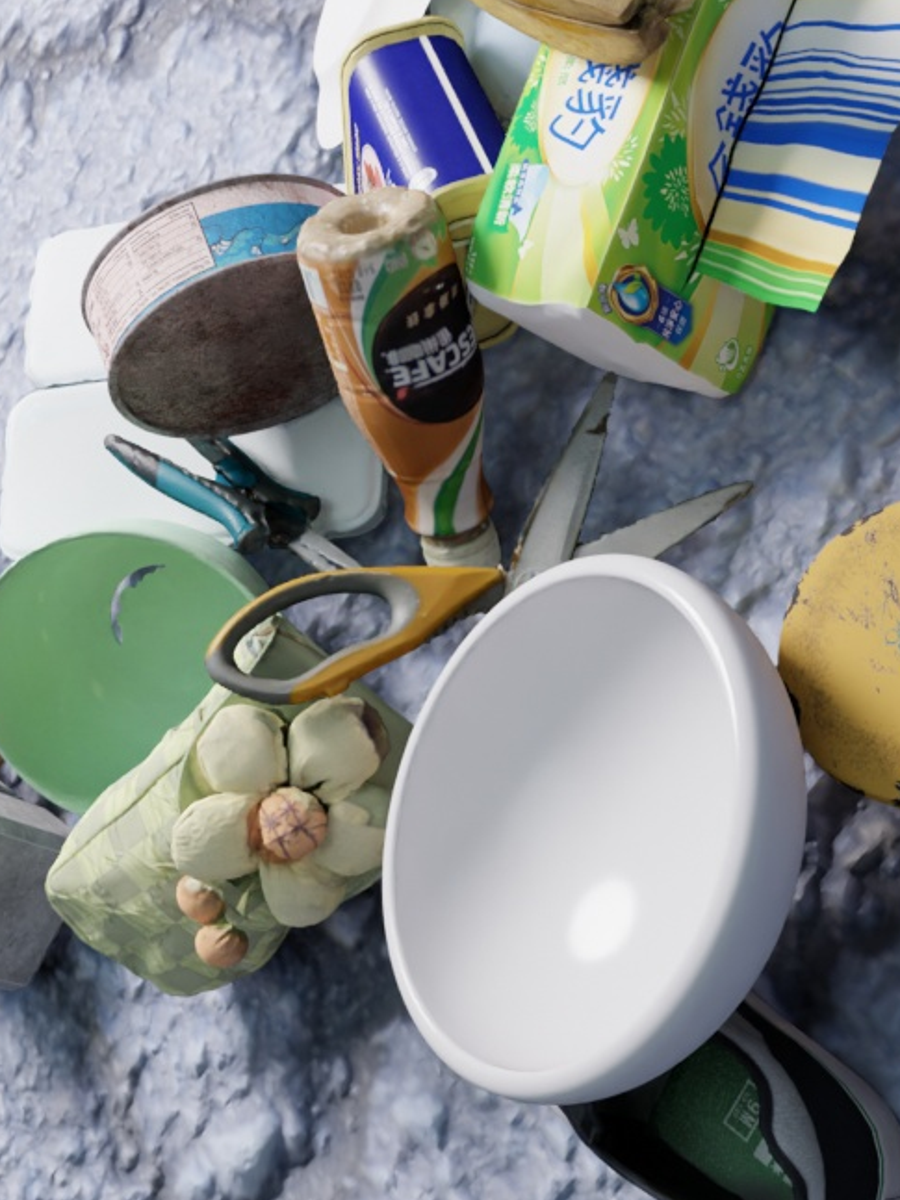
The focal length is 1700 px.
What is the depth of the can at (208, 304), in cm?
73.6
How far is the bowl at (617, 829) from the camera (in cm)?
55.9
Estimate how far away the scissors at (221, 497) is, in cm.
77.0
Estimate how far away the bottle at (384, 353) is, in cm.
69.1
